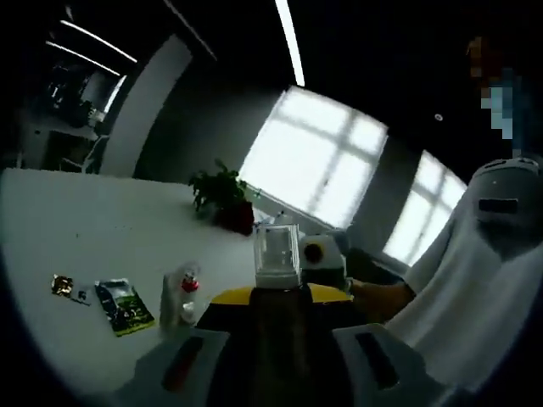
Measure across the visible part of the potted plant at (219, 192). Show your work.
Real size ≈ 46.6 cm
Edge pixels: (191, 176), (252, 212)
Apparent size = √((252 - 191)² + (212 - 176)²) = 71 px
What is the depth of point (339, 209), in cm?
237.9
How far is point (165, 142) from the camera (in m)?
2.83
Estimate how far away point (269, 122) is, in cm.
261.0
